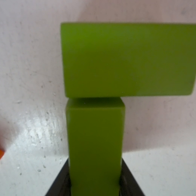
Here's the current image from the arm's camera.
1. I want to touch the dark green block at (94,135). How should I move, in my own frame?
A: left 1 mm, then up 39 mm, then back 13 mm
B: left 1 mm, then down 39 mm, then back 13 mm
A
